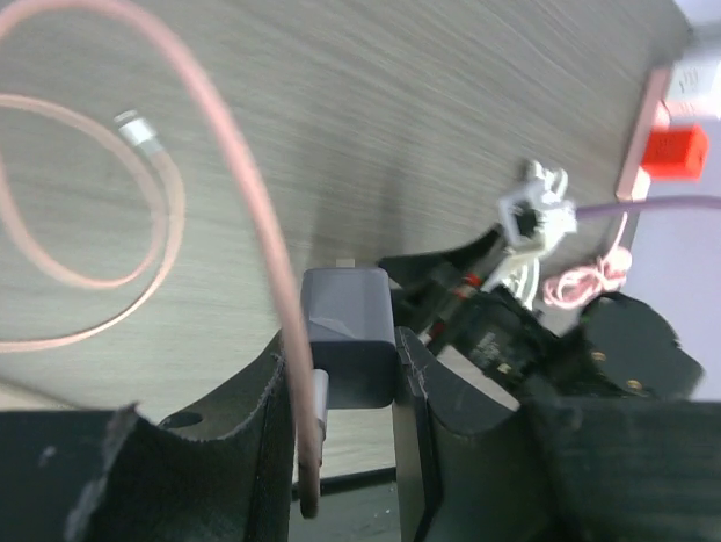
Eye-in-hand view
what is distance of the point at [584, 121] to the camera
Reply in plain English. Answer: The photo places the point at [584, 121] at a depth of 609 mm.
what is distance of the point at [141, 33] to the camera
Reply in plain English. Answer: The photo places the point at [141, 33] at a depth of 293 mm.
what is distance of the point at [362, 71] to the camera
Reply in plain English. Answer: The photo places the point at [362, 71] at a depth of 394 mm.
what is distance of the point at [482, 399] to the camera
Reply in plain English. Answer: The photo places the point at [482, 399] at a depth of 84 mm.
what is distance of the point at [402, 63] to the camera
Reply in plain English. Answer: The photo places the point at [402, 63] at a depth of 418 mm.
